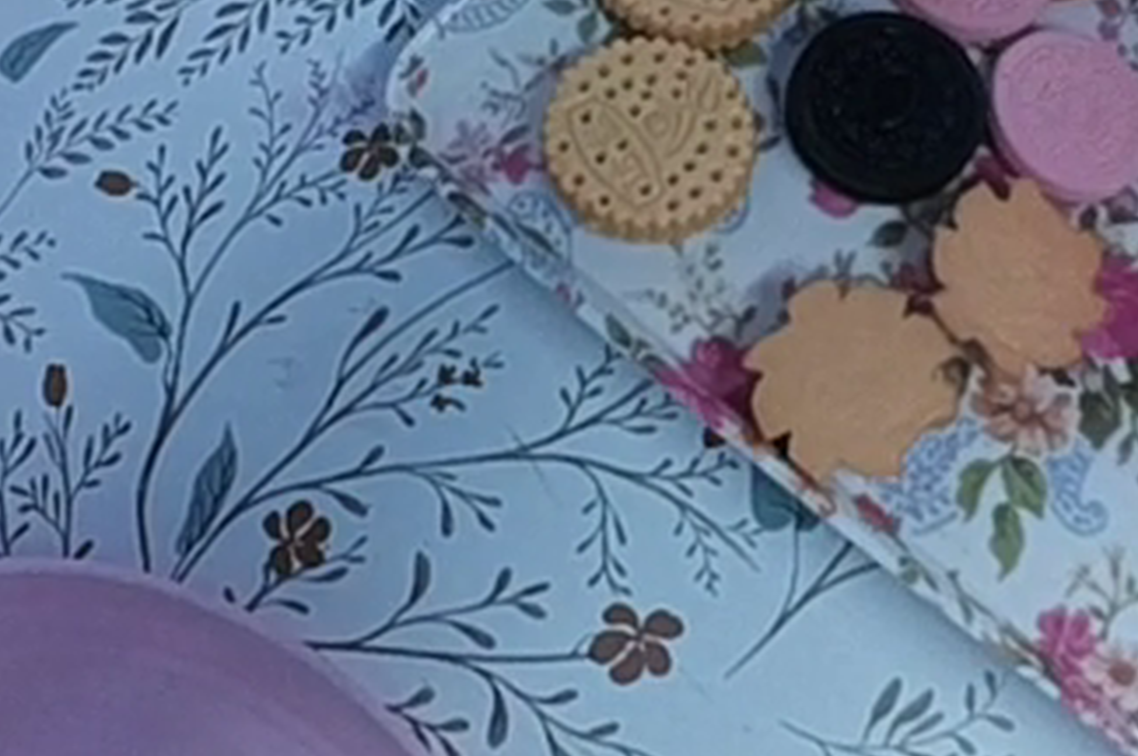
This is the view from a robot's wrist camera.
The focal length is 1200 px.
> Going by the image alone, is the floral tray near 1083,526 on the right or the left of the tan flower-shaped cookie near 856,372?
right
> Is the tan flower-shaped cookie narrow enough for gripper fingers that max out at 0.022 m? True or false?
false
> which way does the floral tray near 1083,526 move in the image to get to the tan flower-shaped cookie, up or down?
up
